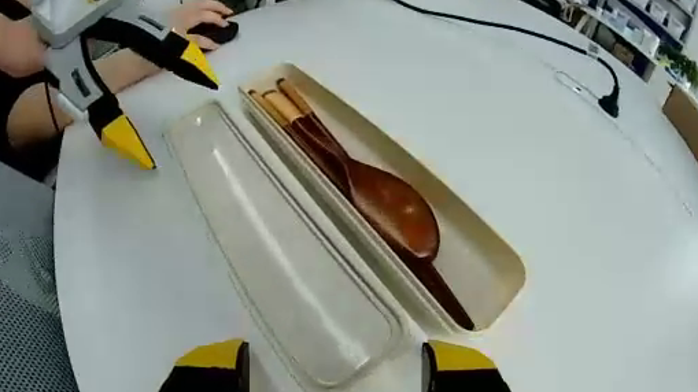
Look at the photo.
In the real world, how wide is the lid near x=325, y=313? 0.058 m
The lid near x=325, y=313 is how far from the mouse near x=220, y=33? 0.358 m
